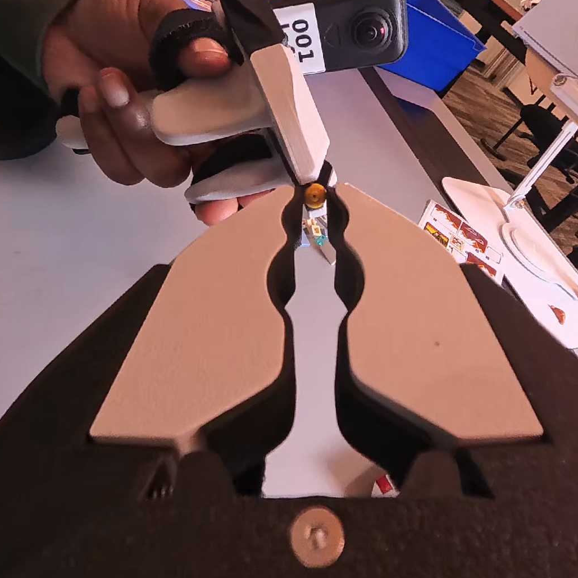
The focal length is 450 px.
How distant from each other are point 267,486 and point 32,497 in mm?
167

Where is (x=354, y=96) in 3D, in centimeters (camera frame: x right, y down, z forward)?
(8.5, -25.0, 54.0)

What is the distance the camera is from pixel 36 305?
0.213 meters

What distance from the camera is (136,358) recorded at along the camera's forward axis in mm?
79

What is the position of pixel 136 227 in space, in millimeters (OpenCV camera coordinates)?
(-86, -39, 263)

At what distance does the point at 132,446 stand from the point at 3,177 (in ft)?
0.746

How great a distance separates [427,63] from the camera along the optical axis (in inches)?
26.61

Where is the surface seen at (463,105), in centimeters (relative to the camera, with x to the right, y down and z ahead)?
(151.5, -160.7, 360.3)

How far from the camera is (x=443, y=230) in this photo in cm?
43.9

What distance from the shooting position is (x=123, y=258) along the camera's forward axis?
9.73 inches

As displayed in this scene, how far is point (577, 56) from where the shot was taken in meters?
0.390

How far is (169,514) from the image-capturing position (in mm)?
57

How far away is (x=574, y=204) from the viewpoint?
5.931 feet

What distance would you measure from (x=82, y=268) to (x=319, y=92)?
1.213 feet

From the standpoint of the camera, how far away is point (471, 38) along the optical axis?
2.187 feet
